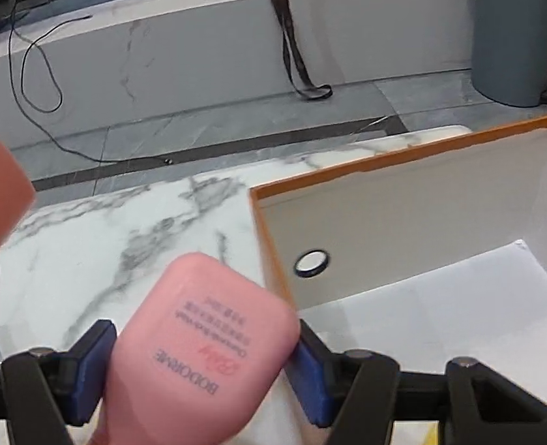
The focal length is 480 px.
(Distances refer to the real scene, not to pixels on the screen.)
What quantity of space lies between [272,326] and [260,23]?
122.4 centimetres

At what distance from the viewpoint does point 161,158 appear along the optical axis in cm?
120.9

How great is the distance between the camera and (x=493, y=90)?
1.246 m

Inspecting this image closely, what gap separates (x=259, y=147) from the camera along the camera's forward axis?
1195 millimetres

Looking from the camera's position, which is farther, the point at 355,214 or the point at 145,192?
the point at 145,192

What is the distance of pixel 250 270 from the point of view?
366 mm

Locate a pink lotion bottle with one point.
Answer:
(202,350)

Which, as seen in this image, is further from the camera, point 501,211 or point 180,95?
point 180,95

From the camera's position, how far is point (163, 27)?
1.176m

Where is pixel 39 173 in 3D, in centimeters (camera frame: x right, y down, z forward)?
(-63.5, -13.5, 122.7)

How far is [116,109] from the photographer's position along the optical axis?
4.273 ft

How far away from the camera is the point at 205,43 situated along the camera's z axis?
1226 mm

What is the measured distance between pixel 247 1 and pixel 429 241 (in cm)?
104.0

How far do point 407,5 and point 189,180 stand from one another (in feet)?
3.464

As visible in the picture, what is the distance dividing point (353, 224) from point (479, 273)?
0.120m

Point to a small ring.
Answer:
[310,262]

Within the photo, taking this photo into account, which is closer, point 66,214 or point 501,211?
point 501,211

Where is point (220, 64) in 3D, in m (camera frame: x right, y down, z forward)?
(-0.135, -0.424, 1.270)

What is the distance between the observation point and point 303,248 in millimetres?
290
